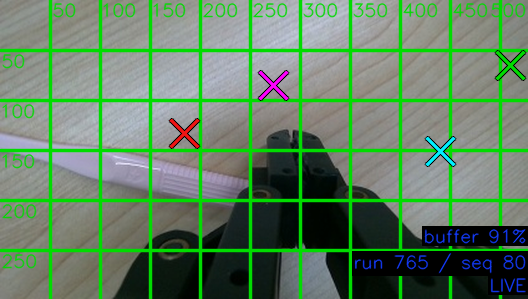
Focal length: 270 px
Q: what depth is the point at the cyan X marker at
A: 122 mm.
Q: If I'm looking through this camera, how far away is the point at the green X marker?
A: 124 mm.
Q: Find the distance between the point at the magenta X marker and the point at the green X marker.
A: 112 mm.
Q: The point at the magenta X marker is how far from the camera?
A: 110 mm.
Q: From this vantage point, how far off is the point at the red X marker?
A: 107 mm.
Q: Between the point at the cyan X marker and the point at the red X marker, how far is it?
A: 112 mm.
